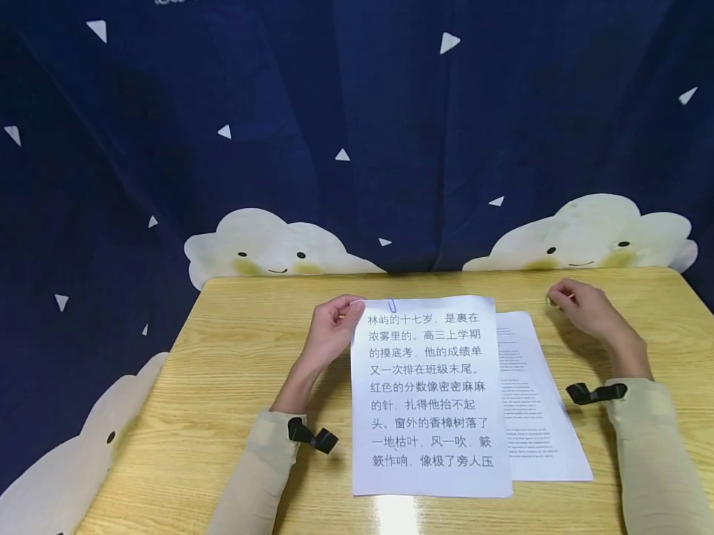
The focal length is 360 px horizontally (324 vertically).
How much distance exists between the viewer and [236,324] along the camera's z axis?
2.377ft

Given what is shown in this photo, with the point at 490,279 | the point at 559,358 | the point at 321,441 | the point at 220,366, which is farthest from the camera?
the point at 490,279

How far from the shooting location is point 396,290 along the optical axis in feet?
2.43

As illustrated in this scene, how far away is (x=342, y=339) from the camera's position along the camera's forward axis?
50.3 centimetres

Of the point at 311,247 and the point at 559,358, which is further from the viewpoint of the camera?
the point at 311,247

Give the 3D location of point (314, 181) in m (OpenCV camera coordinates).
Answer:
(-0.070, -0.159, 0.590)

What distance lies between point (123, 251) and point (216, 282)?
0.26 metres

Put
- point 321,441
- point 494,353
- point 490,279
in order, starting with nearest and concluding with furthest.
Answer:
point 321,441 → point 494,353 → point 490,279

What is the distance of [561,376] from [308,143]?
565 mm

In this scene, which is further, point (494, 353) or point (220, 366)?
point (220, 366)

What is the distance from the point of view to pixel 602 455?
0.48 meters

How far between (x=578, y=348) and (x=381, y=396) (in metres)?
0.36

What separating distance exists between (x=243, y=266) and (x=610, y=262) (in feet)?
2.48

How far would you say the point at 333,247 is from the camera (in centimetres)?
70.4

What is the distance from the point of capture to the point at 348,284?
2.509 ft

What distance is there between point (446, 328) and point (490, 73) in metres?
0.37

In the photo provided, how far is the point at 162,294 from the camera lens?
26.11 inches

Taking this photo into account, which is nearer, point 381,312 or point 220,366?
point 381,312

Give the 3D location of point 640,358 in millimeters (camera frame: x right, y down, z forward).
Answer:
(376, 135, 471)

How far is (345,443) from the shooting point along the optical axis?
530mm

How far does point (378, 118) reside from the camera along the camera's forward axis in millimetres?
486

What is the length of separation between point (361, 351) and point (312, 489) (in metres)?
0.22

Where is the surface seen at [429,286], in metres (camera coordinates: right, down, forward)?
(0.152, 0.043, 0.742)
